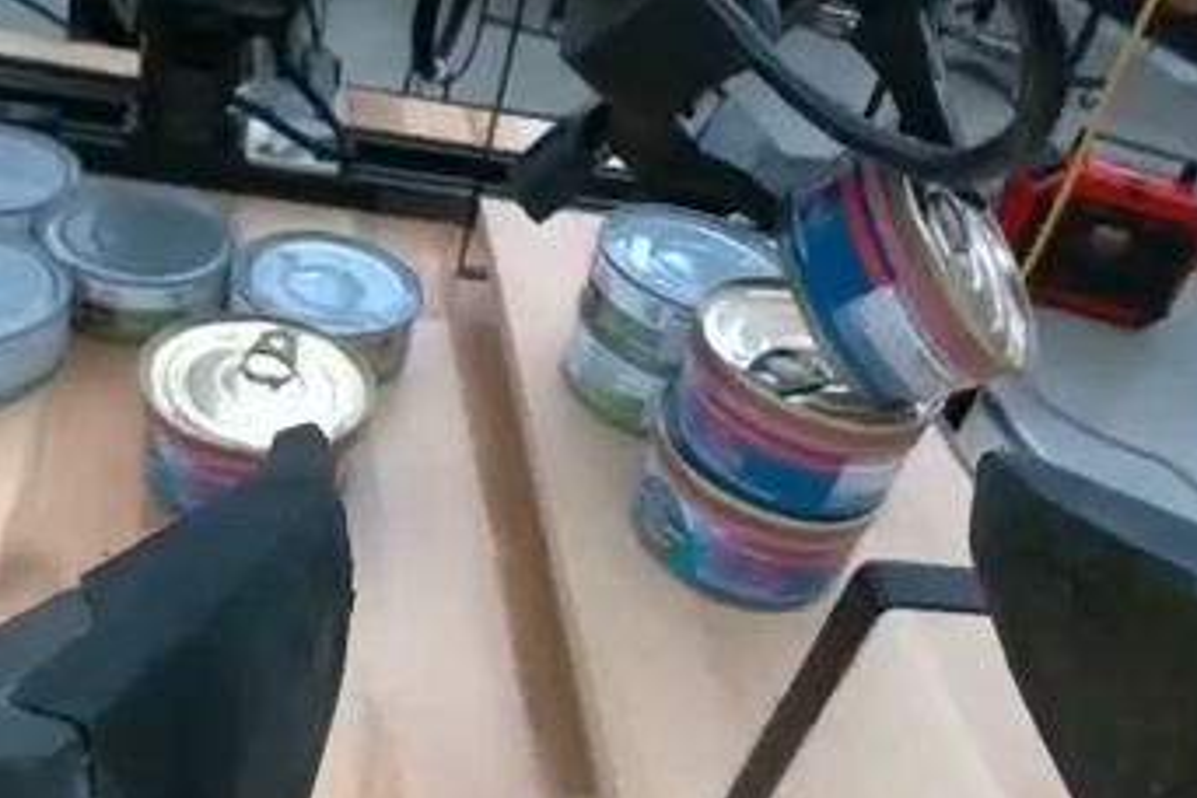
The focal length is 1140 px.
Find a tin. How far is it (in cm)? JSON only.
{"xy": [908, 285], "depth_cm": 30.5}
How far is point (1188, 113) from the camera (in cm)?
510.8
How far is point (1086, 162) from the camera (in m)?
2.77
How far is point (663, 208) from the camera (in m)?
0.49
